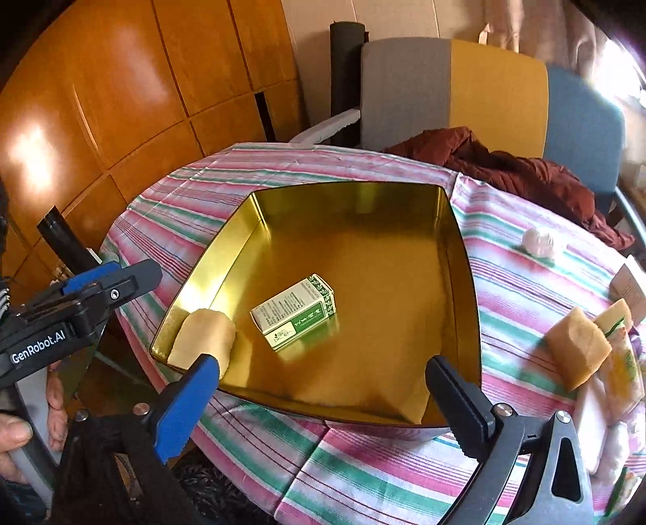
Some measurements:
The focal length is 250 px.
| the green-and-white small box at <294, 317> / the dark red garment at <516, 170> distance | 55.9cm |
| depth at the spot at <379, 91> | 76.0cm |
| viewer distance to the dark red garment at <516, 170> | 38.0cm |
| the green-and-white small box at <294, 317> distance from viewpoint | 21.0cm |
